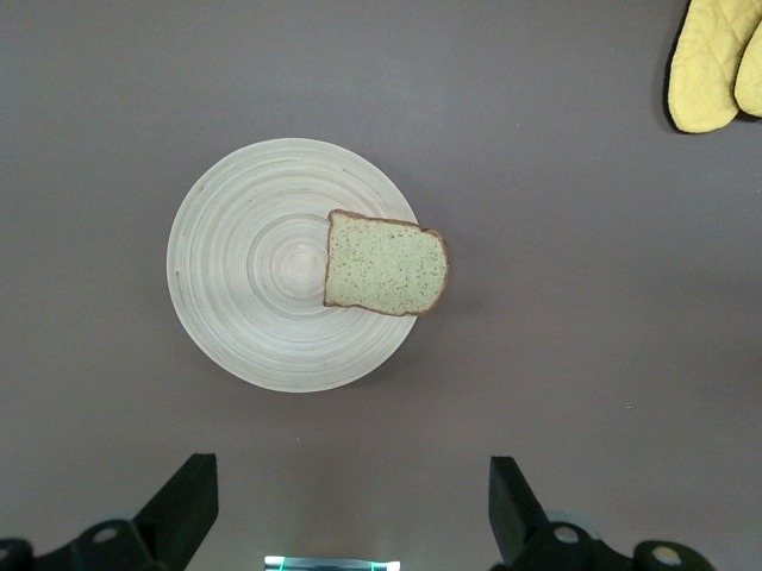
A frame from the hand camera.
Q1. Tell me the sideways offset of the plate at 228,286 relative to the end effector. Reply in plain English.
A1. Roughly 17.9 cm to the left.

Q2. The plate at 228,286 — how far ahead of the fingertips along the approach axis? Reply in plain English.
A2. 39.3 cm ahead.

